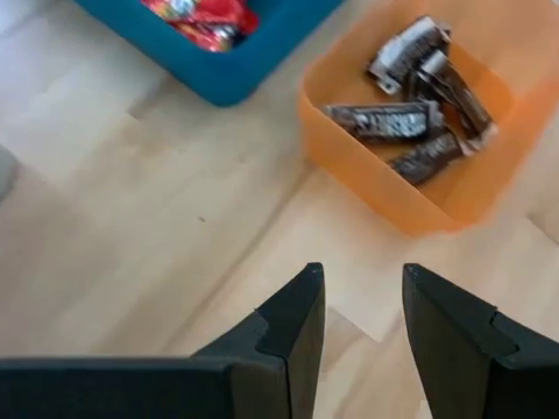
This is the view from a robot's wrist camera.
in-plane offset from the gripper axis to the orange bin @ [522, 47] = right by 13.7 centimetres, up by 7.7 centimetres
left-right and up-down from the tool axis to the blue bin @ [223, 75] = left by 7.2 centimetres, up by 5.6 centimetres
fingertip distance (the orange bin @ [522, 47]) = 27.0 centimetres
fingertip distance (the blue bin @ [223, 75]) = 16.1 centimetres
